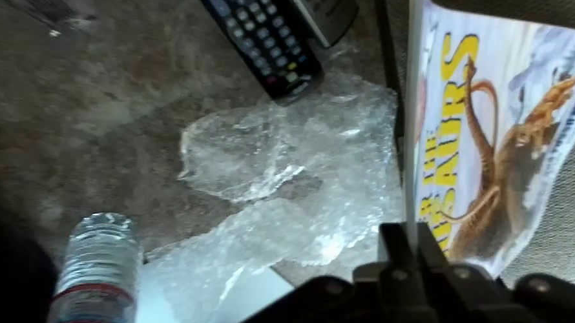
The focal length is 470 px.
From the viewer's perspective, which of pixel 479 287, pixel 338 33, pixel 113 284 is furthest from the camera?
pixel 113 284

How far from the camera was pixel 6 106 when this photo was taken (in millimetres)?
379

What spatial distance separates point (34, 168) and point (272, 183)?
7.80 inches

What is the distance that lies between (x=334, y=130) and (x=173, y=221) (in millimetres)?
180

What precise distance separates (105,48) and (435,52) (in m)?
0.285

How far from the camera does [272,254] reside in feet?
1.494

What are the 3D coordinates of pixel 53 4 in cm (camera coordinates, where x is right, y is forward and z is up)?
(-14.6, 31.7, 9.8)

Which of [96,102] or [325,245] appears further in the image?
[325,245]

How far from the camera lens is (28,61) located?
0.362 metres

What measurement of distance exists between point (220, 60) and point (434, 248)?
0.927 feet

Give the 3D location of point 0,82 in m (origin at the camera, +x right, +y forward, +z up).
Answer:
(-0.209, 0.368, 0.057)

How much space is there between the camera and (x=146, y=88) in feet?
1.274

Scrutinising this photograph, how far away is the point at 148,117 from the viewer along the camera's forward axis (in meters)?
0.402

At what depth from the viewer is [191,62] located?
15.05 inches

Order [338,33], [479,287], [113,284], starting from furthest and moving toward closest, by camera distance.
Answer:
1. [113,284]
2. [338,33]
3. [479,287]

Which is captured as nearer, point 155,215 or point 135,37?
point 135,37

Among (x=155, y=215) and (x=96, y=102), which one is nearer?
(x=96, y=102)

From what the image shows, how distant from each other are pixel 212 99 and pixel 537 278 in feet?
1.061

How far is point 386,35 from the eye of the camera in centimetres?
38.3

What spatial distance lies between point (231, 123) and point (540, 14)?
0.800ft

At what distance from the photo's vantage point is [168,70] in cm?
38.3

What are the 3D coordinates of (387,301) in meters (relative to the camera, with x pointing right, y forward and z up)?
(0.024, 0.109, -0.033)

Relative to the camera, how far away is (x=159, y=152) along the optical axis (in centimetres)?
42.1
